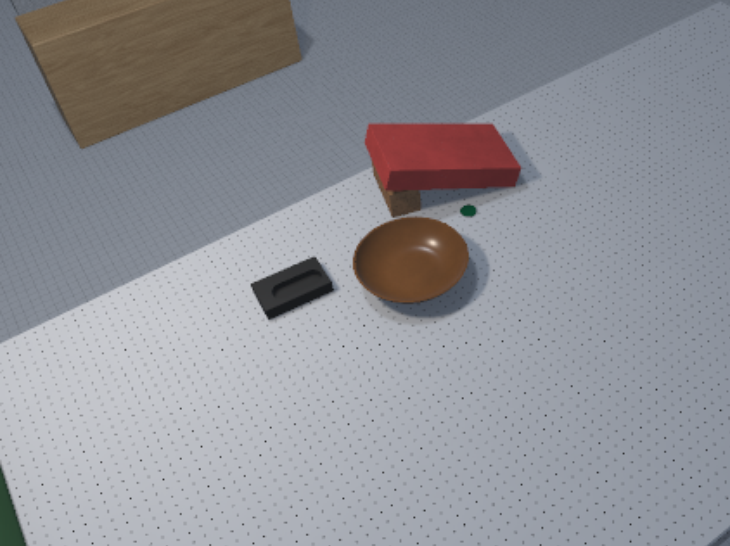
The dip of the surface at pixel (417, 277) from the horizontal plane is 0 degrees.
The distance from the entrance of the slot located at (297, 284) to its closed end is 1 centimetre.
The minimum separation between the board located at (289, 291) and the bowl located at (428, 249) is 3 centimetres.
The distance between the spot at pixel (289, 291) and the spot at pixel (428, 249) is 18 centimetres.
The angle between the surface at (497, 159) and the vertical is 73 degrees.
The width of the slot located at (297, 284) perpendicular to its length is 3 centimetres.
